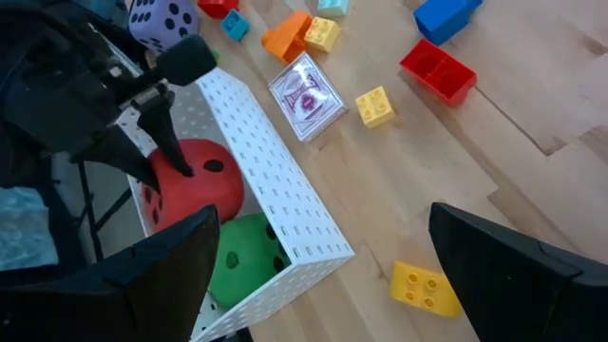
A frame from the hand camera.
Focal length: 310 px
Input: In standard image coordinates, is the x value of the yellow block at (421, 289) less than half the image width?
A. yes B. no
Output: B.
Input: Which wording, closer to or farther from, turns 'the blue block at (235, 25) is ___ the lens than the red block at (442, 74)' into an incorrect statement?
A. closer to B. farther from
Output: A.
Input: On a slide of this picture viewed from its printed side, which way from the red block at (442, 74) is the blue block at (235, 25), left or right?
A. left B. right
Output: A.
Input: To bring the blue block at (235, 25) into the middle of the view after focusing on the yellow block at (421, 289), should I tell the operator to pan right or left?
A. right B. left
Output: B.
Input: Would lifting the red block at (442, 74) straight up in the picture leave it on the right side of the image?
A. no B. yes
Output: B.
